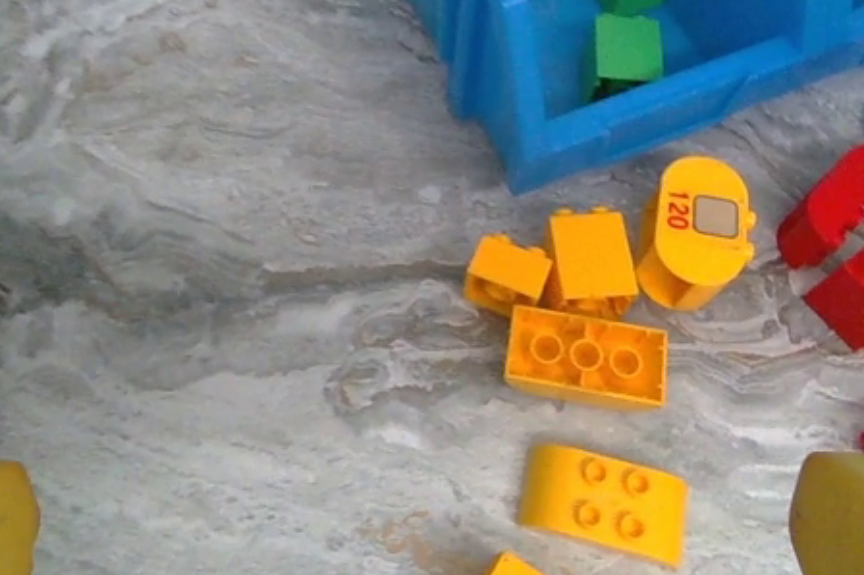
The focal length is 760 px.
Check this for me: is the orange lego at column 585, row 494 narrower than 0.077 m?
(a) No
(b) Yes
(b)
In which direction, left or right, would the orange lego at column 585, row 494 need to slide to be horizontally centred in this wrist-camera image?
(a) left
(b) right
(a)
